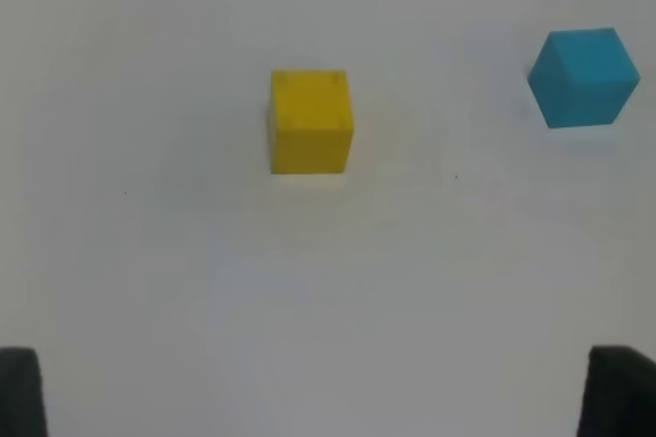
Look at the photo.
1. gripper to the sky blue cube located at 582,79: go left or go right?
Pretty sure it's right.
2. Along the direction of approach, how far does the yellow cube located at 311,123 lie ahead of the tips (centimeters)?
Roughly 28.6 centimeters.
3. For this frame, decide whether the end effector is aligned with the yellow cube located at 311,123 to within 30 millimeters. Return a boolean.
false
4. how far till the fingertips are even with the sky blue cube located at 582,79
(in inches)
Looks like 13.0 inches.
